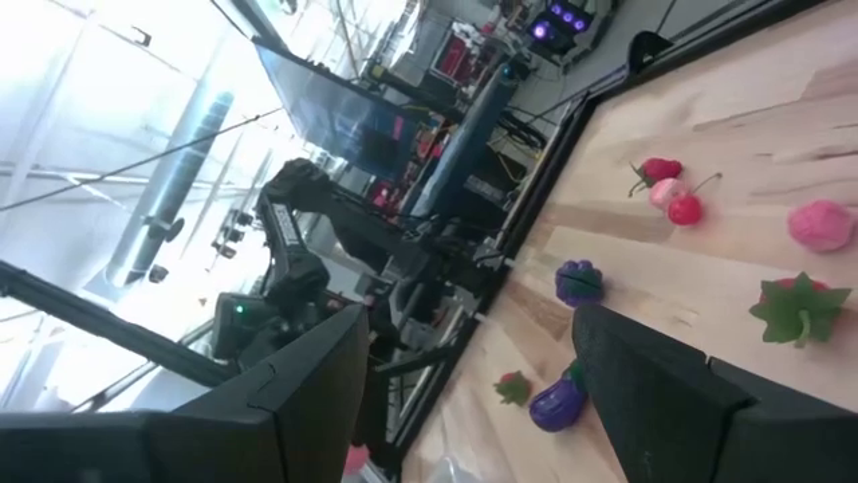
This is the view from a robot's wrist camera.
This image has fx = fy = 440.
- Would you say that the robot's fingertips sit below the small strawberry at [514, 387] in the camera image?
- No.
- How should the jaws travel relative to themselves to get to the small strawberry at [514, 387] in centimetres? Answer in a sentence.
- Measured from the fingertips in the gripper frame, the small strawberry at [514, 387] lies 7.9 cm right, 26.0 cm down and 29.7 cm forward.
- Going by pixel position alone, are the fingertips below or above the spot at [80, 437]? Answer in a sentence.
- The fingertips appear above the spot at [80, 437] in the picture.
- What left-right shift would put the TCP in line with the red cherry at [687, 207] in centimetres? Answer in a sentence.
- Centering the tool tip on the red cherry at [687, 207] calls for a sideways translation of 19.9 cm right.
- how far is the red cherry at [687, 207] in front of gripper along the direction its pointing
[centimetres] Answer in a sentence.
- The forward distance from the fingertips along the approach axis to the red cherry at [687, 207] is 24.8 cm.
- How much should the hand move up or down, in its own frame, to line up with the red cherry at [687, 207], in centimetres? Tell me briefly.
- Go 4.1 cm down.
